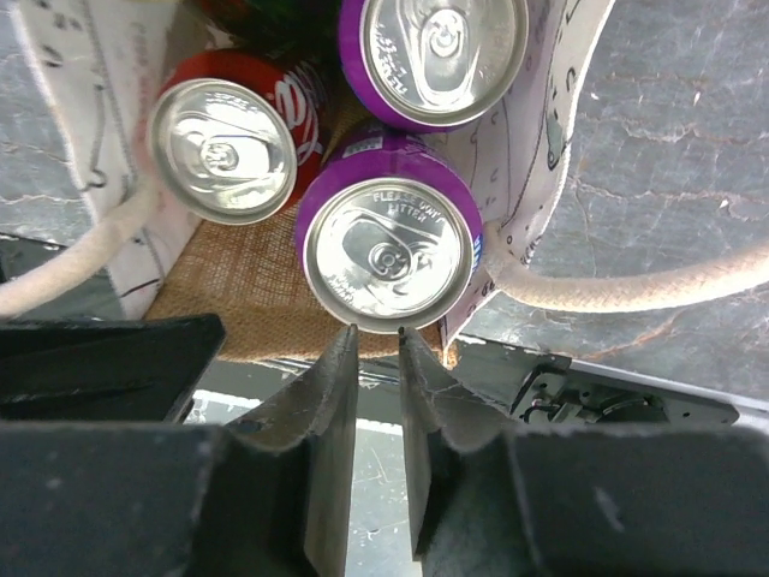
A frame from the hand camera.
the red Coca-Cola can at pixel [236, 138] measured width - 0.063 metres
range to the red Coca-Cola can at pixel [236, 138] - 0.162 metres
